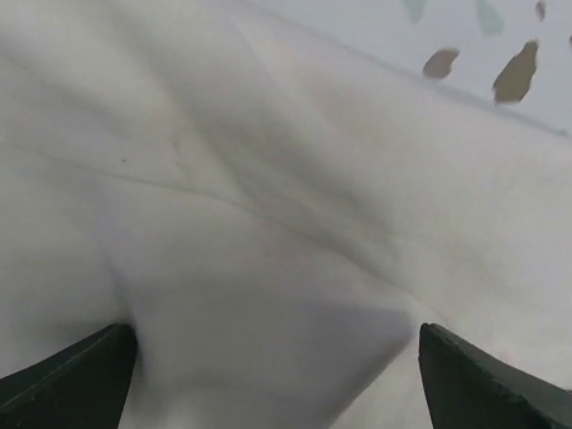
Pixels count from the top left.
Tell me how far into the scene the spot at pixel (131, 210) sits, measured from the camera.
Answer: approx. 0.136 m
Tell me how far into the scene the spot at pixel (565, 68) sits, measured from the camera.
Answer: approx. 0.179 m
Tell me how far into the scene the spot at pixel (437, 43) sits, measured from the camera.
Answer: approx. 0.163 m
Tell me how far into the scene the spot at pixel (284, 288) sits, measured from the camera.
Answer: approx. 0.148 m
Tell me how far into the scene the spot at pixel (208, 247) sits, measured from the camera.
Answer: approx. 0.141 m
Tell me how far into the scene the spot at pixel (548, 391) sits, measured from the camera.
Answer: approx. 0.087 m
